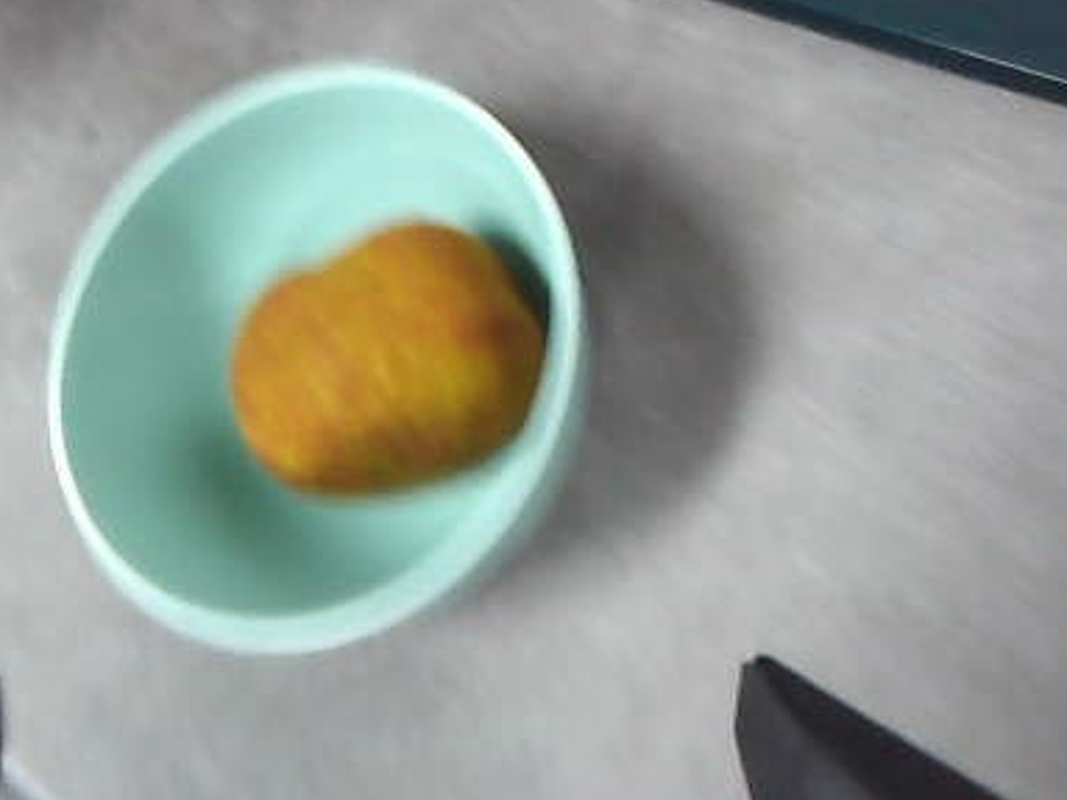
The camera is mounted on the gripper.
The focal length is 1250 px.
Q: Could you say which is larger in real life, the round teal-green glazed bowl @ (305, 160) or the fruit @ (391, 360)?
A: The round teal-green glazed bowl
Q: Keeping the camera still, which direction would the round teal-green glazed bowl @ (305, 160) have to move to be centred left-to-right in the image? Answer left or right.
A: Right
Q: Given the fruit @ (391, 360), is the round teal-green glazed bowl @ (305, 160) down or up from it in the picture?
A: Up
